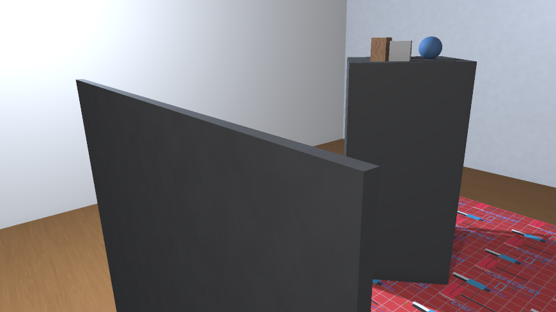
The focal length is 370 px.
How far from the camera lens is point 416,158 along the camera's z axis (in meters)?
0.912

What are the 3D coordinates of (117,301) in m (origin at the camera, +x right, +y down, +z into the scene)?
(-0.568, 0.517, 1.327)

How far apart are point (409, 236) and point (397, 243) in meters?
0.037

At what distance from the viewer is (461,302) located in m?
0.932

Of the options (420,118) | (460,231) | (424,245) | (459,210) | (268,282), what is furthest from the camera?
(459,210)

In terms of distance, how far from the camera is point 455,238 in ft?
4.023

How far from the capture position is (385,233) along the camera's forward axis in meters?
0.983

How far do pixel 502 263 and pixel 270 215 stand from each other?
979mm

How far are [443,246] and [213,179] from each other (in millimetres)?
723

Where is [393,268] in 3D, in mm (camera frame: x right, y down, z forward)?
(313, 305, 1009)

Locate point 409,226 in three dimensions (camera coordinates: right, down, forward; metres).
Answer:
(0.341, 0.183, 0.967)

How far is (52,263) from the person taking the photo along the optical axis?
7.970 feet

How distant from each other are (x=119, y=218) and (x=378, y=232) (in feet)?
2.311

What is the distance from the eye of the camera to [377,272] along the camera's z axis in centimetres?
102.1

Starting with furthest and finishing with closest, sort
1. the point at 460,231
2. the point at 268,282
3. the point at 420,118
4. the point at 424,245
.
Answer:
the point at 460,231
the point at 424,245
the point at 420,118
the point at 268,282

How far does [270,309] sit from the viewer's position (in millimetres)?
454

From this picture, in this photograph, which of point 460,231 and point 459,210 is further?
point 459,210

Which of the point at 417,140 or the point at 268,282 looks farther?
the point at 417,140

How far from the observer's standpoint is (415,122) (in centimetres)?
88.7

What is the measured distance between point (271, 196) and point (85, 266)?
7.963 feet

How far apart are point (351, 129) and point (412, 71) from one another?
0.627ft

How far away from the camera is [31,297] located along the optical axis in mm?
2107
